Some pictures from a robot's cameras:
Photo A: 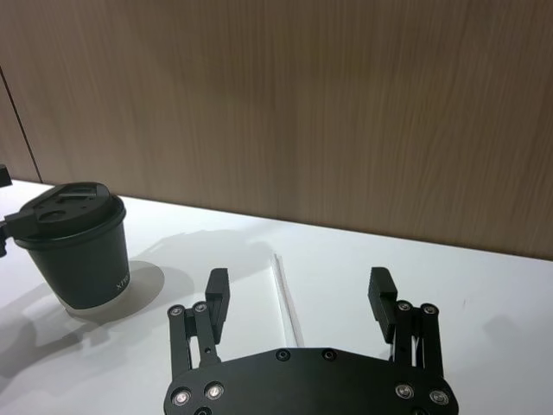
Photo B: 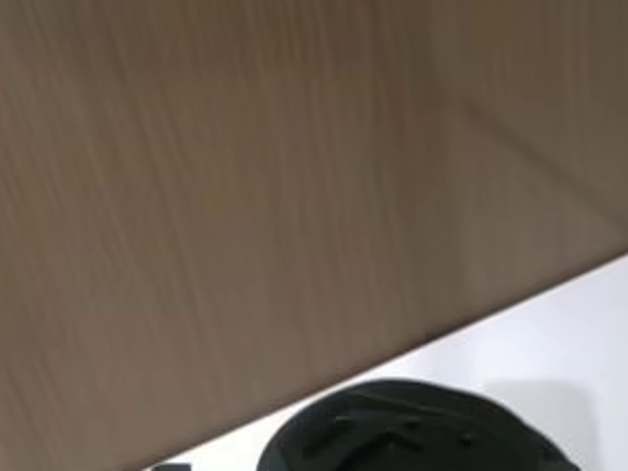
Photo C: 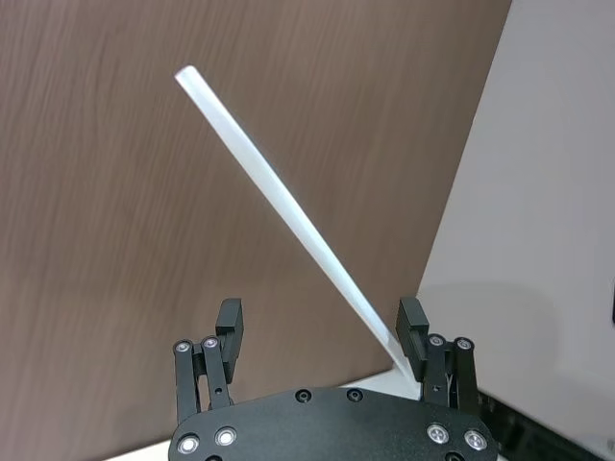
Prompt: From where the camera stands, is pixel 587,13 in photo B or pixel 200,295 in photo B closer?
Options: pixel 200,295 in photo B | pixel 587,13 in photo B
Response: pixel 200,295 in photo B

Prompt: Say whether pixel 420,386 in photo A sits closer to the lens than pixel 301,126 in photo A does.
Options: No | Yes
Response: Yes

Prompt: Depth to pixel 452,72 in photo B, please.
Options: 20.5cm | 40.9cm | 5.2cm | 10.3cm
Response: 40.9cm

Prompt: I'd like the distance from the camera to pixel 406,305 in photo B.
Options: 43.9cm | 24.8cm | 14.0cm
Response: 43.9cm

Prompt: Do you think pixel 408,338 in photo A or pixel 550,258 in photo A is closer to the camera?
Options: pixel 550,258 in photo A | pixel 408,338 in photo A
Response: pixel 408,338 in photo A

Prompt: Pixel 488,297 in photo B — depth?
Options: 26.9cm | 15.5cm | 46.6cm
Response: 46.6cm

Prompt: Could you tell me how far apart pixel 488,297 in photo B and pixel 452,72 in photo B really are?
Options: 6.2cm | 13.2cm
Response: 13.2cm

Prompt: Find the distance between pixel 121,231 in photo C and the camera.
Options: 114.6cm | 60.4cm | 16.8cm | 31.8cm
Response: 31.8cm

